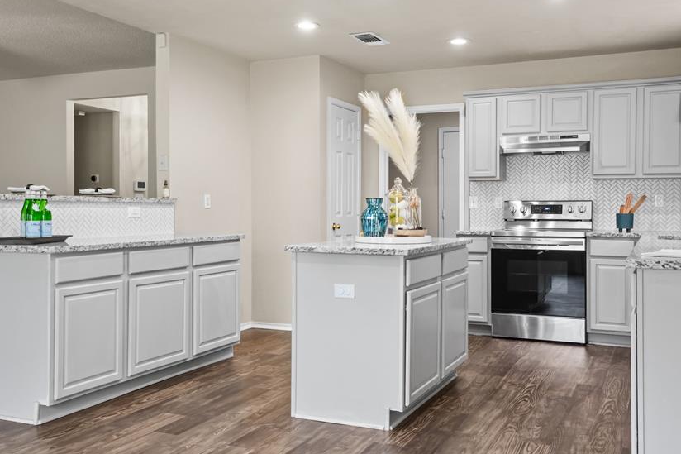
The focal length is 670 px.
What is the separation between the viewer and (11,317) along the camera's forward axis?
3.43 m

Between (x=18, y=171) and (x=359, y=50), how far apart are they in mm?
4706

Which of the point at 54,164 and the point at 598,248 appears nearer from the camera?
the point at 598,248

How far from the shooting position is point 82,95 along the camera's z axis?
25.3ft

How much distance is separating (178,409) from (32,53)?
4648 millimetres

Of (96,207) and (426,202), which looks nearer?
(96,207)

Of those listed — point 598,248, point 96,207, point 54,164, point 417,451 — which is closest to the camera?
point 417,451

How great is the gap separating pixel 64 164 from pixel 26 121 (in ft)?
2.58

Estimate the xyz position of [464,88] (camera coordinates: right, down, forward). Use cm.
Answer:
(120, -135, 650)

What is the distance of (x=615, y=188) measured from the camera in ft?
19.4

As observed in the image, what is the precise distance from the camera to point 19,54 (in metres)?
6.78

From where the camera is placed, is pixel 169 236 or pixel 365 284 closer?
pixel 365 284

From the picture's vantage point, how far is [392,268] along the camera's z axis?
3.30 meters

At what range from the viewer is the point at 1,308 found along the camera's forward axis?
11.4 feet

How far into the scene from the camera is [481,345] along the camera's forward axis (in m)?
5.43

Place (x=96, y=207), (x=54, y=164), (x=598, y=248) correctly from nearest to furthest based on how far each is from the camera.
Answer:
(x=96, y=207) < (x=598, y=248) < (x=54, y=164)

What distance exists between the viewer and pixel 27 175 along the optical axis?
317 inches

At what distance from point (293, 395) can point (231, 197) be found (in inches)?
110

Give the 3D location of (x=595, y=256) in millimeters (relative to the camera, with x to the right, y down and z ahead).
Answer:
(2060, 239, 5429)

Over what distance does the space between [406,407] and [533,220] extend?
334cm

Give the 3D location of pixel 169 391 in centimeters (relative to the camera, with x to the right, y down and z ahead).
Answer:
(-101, 97, 401)

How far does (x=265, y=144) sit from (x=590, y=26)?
294 centimetres

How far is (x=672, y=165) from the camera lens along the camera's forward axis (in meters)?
5.44
